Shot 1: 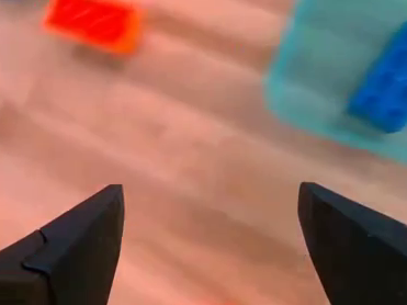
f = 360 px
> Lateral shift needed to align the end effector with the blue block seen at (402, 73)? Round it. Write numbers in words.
right: thirteen centimetres
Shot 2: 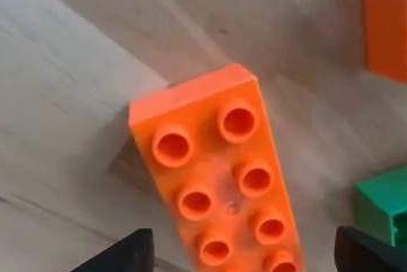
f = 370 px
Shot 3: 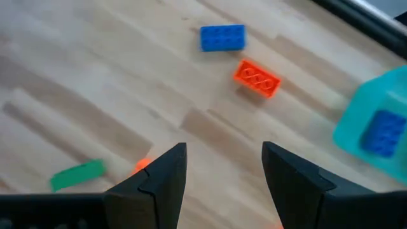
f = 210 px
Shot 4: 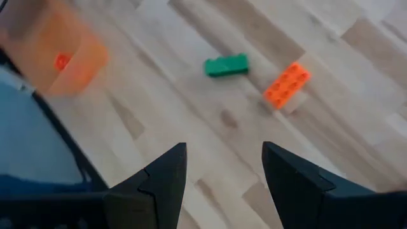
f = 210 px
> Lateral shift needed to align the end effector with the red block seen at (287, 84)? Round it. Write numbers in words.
right: ten centimetres
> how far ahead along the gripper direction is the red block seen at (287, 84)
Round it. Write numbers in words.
nineteen centimetres
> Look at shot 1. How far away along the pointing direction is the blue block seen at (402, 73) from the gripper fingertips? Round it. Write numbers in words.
twelve centimetres
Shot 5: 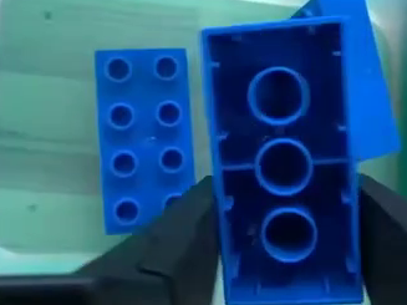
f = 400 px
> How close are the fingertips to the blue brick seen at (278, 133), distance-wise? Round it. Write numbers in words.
three centimetres
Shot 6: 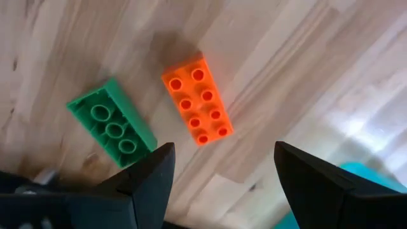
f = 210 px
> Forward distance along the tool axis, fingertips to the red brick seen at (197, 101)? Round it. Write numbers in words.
four centimetres
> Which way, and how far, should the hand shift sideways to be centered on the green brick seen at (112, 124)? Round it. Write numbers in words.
left: eight centimetres
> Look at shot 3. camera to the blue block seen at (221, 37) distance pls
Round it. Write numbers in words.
thirty centimetres
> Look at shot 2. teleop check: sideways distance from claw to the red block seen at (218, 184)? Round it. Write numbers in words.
left: one centimetre
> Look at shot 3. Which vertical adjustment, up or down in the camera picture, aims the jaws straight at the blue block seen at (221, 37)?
up
